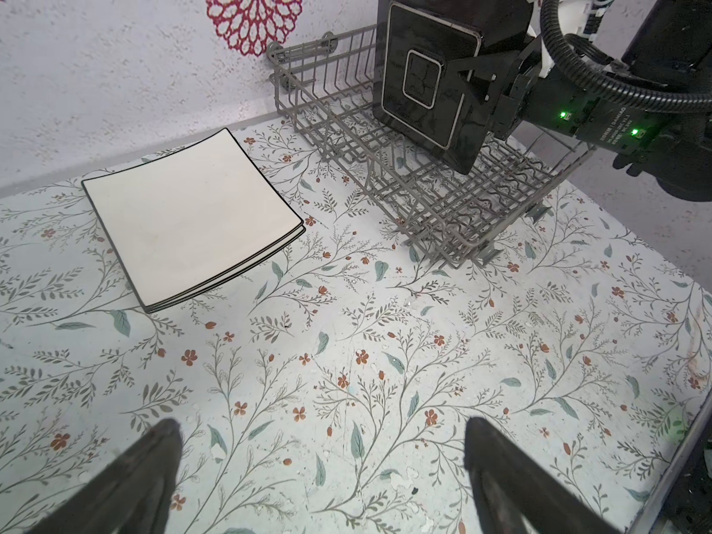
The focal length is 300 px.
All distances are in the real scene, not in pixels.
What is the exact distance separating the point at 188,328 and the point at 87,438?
0.422 feet

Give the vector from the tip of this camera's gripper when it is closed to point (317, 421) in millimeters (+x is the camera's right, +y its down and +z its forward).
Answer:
(-32, 105, 224)

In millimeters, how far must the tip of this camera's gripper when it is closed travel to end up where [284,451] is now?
248

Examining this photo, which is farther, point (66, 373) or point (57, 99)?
point (57, 99)

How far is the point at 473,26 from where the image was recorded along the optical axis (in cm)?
38.9

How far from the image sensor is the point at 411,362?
0.37m

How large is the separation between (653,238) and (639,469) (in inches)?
16.39

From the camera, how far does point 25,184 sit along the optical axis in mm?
393

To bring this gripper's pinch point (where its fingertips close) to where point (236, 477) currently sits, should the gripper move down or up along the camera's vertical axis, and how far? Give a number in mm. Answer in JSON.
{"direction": "down", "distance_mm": 140}

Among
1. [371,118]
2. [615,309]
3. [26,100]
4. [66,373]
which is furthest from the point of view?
[371,118]

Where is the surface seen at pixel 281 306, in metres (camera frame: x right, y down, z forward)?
(-0.097, 0.047, 0.373)

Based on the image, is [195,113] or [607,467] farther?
[195,113]

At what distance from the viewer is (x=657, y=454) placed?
38.3cm

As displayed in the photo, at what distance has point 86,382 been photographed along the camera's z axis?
11.26 inches

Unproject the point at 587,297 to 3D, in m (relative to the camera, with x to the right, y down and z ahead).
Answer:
(0.339, 0.043, 0.480)

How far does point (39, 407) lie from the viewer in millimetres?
267

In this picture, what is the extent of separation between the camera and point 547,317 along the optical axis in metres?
0.45

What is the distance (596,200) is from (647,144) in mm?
425

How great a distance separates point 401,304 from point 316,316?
11.7 cm

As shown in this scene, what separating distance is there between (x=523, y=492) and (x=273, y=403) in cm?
29.1

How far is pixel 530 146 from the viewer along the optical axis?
0.62 meters

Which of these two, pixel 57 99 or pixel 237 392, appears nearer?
pixel 237 392

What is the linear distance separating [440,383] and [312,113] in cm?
49.7

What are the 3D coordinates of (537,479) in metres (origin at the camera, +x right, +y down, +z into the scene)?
(0.039, 0.043, 0.069)

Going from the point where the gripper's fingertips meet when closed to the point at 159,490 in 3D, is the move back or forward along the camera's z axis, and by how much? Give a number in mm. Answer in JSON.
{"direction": "back", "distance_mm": 17}

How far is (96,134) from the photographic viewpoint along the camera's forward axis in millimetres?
426

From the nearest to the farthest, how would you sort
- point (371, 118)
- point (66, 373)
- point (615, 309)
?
point (66, 373) < point (615, 309) < point (371, 118)
